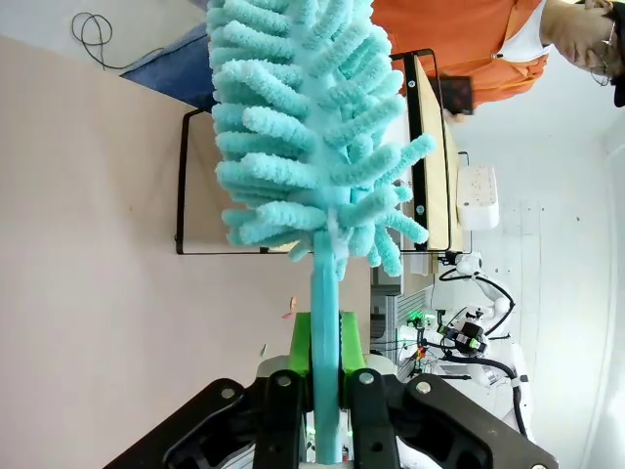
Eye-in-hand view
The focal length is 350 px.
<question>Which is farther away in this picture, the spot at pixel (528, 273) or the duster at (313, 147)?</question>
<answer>the spot at pixel (528, 273)</answer>
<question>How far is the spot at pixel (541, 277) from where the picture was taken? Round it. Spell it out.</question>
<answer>three hundred ten centimetres</answer>
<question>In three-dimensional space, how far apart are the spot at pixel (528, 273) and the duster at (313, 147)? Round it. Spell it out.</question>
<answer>three hundred eighty centimetres</answer>
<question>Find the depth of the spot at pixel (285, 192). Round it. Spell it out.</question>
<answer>twelve centimetres</answer>
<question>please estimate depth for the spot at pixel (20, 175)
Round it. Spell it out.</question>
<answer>twenty-seven centimetres</answer>
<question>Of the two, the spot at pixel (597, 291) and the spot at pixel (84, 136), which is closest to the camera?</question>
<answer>the spot at pixel (84, 136)</answer>
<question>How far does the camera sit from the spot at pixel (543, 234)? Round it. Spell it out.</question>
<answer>three hundred eleven centimetres</answer>
